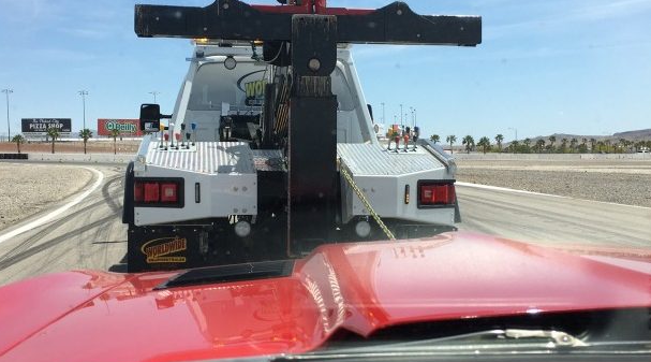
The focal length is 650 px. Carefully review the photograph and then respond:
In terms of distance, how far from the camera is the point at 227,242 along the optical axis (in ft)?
17.2

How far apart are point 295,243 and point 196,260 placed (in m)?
0.97

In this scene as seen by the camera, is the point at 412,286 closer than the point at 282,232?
Yes

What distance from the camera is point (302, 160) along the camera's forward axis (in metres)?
4.61

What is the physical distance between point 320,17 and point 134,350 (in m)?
2.95

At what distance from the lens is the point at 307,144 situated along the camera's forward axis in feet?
15.0

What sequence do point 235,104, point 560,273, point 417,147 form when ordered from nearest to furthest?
point 560,273
point 417,147
point 235,104

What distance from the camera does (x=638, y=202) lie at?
1611 centimetres

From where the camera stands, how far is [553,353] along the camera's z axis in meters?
1.42

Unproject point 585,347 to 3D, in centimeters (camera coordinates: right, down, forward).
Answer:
(58, 37, 148)

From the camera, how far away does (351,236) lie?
522 cm

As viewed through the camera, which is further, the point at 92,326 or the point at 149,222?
the point at 149,222

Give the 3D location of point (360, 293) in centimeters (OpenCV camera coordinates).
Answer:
(11, 34, 198)

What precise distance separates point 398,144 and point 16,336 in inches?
170

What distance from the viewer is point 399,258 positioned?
247 centimetres

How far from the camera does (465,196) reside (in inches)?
702

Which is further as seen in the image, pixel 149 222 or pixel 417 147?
pixel 417 147

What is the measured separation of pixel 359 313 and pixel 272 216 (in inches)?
136

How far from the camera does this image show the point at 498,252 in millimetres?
2496

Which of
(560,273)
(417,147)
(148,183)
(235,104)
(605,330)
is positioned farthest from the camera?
(235,104)

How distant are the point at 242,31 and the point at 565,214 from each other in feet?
33.9

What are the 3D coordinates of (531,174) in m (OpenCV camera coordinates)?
(10.02, -0.31, 32.00)

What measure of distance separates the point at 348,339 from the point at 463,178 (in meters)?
27.3
